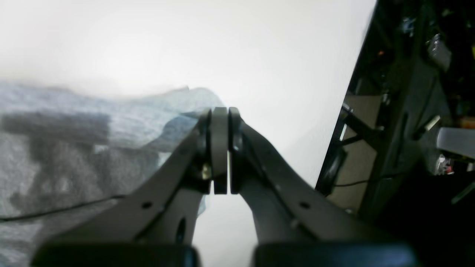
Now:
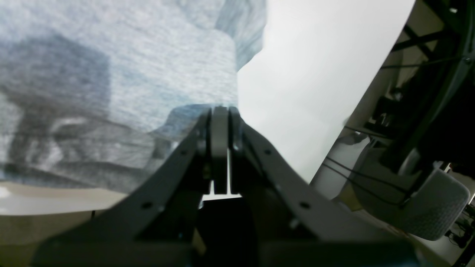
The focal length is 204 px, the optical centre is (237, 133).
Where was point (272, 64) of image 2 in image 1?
[215, 212]
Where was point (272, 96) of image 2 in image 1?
[220, 231]
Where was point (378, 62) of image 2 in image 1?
[313, 181]
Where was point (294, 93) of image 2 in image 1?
[239, 224]
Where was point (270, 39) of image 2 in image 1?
[210, 198]
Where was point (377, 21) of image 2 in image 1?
[299, 159]
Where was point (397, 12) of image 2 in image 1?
[316, 149]
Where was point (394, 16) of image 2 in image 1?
[314, 152]
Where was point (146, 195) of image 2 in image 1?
on the gripper
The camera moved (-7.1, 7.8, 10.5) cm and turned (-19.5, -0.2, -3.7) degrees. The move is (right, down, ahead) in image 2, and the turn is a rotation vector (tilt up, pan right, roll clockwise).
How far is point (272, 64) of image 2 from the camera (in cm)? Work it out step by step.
Match in image 1: (215, 212)
Lens distortion: small
Corrected for the turn = (215, 212) rotated by (19.5, 0.2, 3.7) degrees = (215, 138)
Parallax in y = 138 - 64 = 74 px
Pixels from centre = 138 - 133 = 5 px
Depth = (focal length * move down - pixels from centre * move ahead) / parallax = (204 * 7.8 - 5 * 10.5) / 74 = (1591.2 - 52.5) / 74 = 1538.7 / 74 = 20.8 cm
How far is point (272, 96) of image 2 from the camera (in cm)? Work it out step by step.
Match in image 1: (220, 231)
Lens distortion: small
Corrected for the turn = (220, 231) rotated by (19.5, 0.2, 3.7) degrees = (219, 154)
Parallax in y = 154 - 96 = 58 px
Pixels from centre = 154 - 133 = 21 px
Depth = (focal length * move down - pixels from centre * move ahead) / parallax = (204 * 7.8 - 21 * 10.5) / 58 = (1591.2 - 220.5) / 58 = 1370.7 / 58 = 23.6 cm
